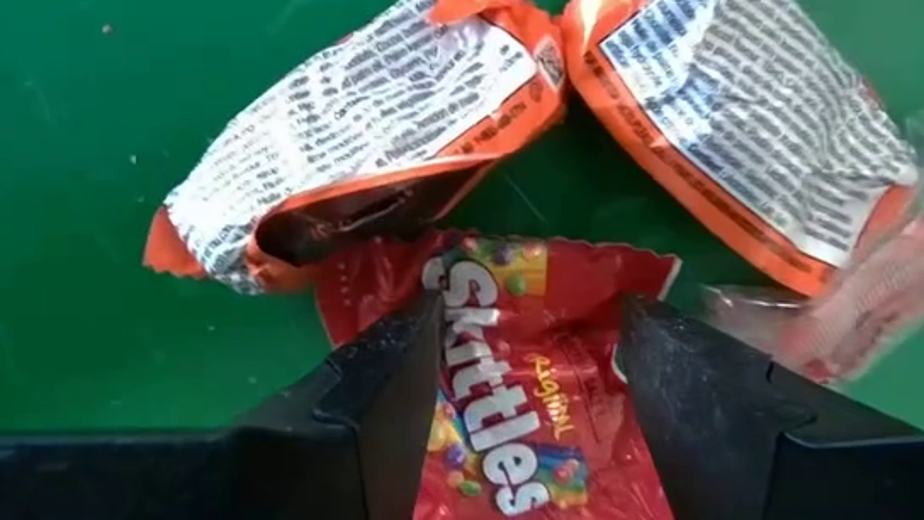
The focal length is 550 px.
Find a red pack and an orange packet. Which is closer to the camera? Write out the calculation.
Red pack: pixel (537, 454), depth ≈ 10.9 cm
Orange packet: pixel (349, 157), depth ≈ 8.3 cm
Comparison: 8.3 < 10.9
Closer: orange packet
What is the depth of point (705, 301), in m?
0.113
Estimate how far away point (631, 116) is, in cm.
8.8
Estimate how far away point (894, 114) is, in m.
0.109
